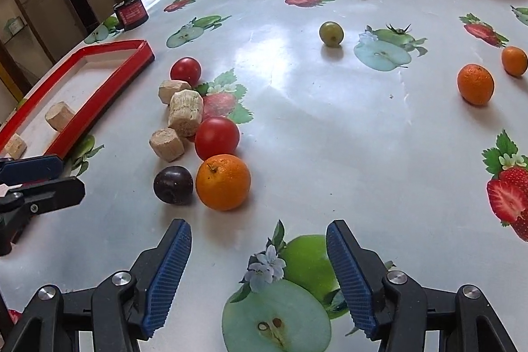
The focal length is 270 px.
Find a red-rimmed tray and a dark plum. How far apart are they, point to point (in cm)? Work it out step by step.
Red-rimmed tray: pixel (108, 94), depth: about 28.0 cm
Dark plum: pixel (174, 184), depth: about 17.2 cm
Gap across the image: about 14.8 cm
Depth gap = 28.0 - 17.2 = 10.8 cm
Total distance = sqrt(gap across the image^2 + depth gap^2) = sqrt(14.8^2 + 10.8^2) = 18.3 cm
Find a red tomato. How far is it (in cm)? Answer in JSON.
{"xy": [217, 138], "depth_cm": 18.6}
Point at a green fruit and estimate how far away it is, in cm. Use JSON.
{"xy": [330, 33], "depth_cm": 25.2}
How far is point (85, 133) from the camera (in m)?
0.27
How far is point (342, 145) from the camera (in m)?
0.19
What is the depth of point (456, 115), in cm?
18.1
